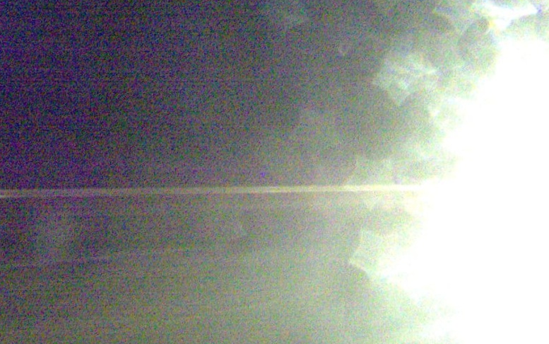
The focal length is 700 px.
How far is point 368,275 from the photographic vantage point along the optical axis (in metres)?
9.56

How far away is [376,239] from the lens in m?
14.0

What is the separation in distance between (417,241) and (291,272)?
492 centimetres

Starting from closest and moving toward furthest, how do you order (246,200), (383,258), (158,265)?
(158,265)
(383,258)
(246,200)

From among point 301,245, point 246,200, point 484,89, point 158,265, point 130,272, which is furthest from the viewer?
point 484,89

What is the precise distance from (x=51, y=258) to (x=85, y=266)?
1.17 metres

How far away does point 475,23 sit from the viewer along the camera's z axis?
7467cm

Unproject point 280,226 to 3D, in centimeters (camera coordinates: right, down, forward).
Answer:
(12, 120, 1650)

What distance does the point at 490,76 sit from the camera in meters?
74.1

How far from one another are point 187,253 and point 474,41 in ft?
229

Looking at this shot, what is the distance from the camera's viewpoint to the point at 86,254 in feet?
35.6

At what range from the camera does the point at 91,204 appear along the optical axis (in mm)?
28800

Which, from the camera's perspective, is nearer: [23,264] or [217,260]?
[23,264]

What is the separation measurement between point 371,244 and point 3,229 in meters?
7.51

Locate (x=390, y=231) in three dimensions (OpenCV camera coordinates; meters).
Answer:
(2.41, 1.23, 15.81)

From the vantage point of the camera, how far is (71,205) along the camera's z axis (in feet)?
92.3

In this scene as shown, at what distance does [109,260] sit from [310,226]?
715cm

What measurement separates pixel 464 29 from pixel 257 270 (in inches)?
2742

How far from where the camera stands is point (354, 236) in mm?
14401

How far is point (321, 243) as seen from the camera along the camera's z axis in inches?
512

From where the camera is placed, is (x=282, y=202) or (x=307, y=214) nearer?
(x=307, y=214)

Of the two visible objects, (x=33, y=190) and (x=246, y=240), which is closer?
(x=246, y=240)

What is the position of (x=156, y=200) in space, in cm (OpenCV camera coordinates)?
(-525, 123, 3096)
